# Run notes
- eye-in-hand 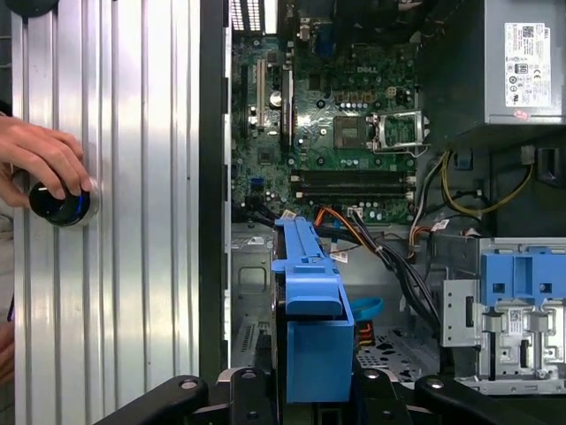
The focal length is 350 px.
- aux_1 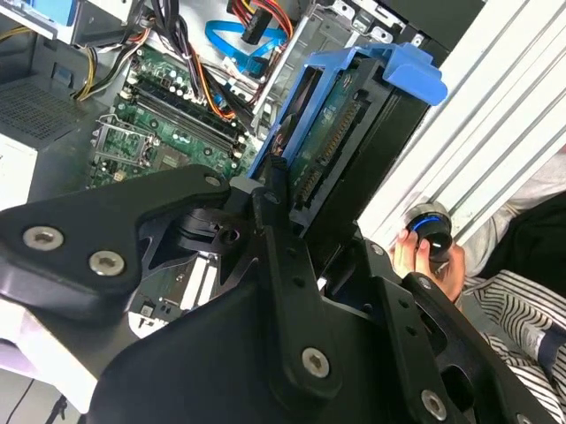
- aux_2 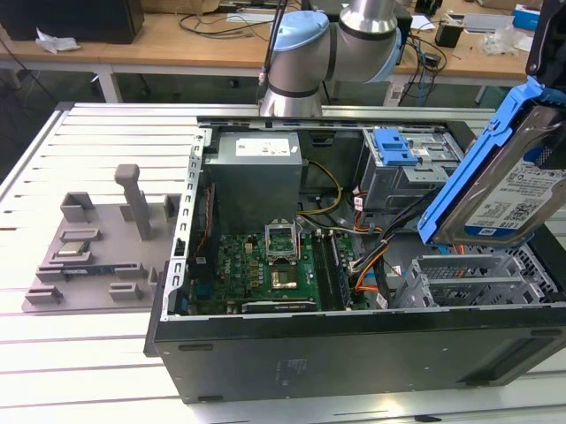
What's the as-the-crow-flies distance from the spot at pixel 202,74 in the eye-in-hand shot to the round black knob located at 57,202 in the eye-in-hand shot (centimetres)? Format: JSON {"estimate_cm": 25.8}
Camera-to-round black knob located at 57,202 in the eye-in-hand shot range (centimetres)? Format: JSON {"estimate_cm": 42.0}
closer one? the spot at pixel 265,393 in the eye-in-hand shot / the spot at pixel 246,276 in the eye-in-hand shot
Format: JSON {"estimate": "spot at pixel 265,393 in the eye-in-hand shot"}
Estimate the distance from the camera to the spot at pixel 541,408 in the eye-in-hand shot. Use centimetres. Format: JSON {"estimate_cm": 31.0}
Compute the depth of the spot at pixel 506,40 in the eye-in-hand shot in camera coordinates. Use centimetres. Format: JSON {"estimate_cm": 32.0}
